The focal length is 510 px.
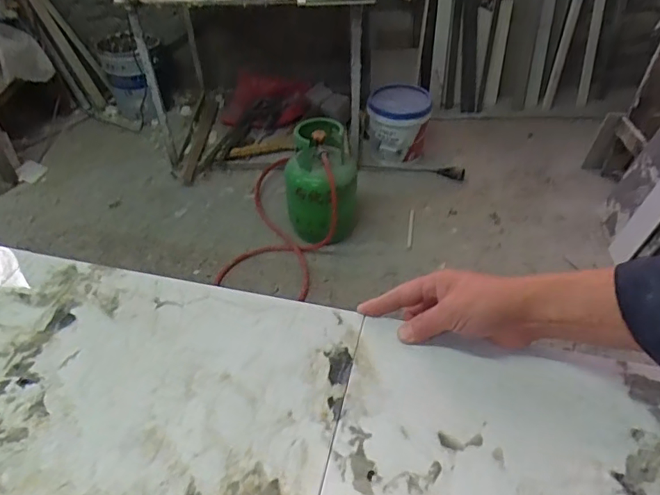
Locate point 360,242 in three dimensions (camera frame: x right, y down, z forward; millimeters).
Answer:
(118, -17, 1962)

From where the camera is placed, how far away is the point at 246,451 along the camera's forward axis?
1.359 ft

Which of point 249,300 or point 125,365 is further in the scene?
point 249,300

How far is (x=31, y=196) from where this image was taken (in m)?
2.238

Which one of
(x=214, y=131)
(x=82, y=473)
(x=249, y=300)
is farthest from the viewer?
(x=214, y=131)

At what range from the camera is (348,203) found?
1951 millimetres

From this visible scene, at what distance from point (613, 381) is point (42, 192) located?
2.398 meters

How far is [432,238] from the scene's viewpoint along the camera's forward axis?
79.98 inches

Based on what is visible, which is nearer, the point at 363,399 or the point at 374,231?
the point at 363,399

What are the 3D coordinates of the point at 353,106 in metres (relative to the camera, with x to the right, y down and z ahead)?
(0.107, -0.639, 2.306)

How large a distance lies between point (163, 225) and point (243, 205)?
0.340 meters

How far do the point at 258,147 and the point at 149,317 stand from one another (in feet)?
6.617

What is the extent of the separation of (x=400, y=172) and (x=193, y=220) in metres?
0.935

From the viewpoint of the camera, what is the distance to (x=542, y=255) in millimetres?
1958

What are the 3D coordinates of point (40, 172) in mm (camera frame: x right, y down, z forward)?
(-1331, -347, 2348)

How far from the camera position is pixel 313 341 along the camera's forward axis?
0.494 metres

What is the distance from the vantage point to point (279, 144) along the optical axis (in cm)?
246.4

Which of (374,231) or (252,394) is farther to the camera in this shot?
(374,231)

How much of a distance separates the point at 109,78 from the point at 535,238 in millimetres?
2140

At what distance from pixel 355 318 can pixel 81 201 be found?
202.1 centimetres

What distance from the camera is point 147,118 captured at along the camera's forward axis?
8.537ft

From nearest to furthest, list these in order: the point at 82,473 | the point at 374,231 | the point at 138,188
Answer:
the point at 82,473 < the point at 374,231 < the point at 138,188

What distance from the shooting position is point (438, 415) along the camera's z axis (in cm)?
43.5
